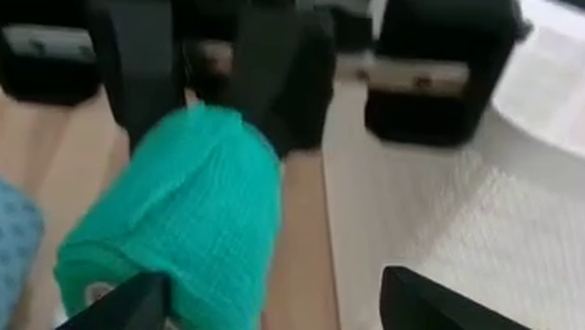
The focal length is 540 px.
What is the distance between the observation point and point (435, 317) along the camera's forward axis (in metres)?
0.085

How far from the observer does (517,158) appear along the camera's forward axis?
0.939ft

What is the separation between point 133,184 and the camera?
11.9cm

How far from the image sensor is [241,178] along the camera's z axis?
129 millimetres

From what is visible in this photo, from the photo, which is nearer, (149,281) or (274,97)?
(149,281)

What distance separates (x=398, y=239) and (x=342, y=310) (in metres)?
0.096

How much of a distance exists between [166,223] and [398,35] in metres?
0.109

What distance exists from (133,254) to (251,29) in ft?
0.298

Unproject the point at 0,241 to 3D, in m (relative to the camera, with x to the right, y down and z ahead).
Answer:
(-0.169, 0.044, 0.294)

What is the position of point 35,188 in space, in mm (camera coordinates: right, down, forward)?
(-208, 18, 416)

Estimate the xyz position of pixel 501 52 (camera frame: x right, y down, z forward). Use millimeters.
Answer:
(65, -35, 181)

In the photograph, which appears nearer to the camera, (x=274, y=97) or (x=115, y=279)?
(x=115, y=279)

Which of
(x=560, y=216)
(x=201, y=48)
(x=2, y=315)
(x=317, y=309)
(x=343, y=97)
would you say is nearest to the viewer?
(x=201, y=48)

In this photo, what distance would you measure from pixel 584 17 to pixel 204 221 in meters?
0.636

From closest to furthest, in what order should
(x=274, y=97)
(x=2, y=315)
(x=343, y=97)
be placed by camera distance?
(x=274, y=97)
(x=2, y=315)
(x=343, y=97)

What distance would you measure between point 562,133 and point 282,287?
0.426 metres

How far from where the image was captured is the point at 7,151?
17.18 inches

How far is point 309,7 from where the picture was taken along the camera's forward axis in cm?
18.8

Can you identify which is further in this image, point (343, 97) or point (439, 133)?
point (343, 97)

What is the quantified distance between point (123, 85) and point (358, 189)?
319 millimetres

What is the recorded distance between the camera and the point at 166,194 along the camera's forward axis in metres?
0.114

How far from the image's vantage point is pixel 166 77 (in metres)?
0.168

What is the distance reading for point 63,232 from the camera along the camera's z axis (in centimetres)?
39.3
